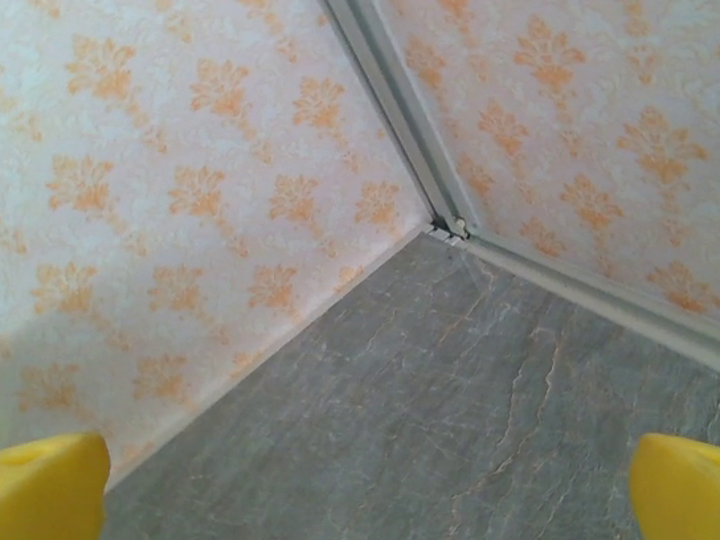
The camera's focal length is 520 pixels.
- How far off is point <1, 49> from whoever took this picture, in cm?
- About 38.2 cm
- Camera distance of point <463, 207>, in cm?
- About 56.2 cm
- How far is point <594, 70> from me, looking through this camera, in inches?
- About 11.9 in
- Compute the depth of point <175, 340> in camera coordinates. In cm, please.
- About 51.1 cm
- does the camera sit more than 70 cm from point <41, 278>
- No
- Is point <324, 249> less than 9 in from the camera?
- No
